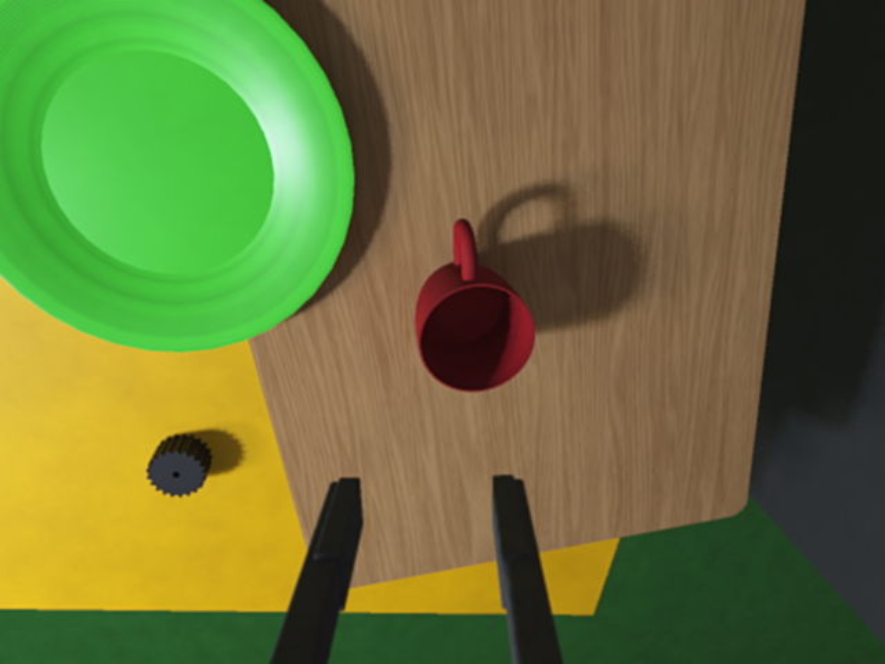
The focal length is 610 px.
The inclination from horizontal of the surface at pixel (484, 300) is 0 degrees.
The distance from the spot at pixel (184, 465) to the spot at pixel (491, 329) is 24.4 cm.
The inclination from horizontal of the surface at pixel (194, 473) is 1 degree.
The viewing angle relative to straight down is 25 degrees.
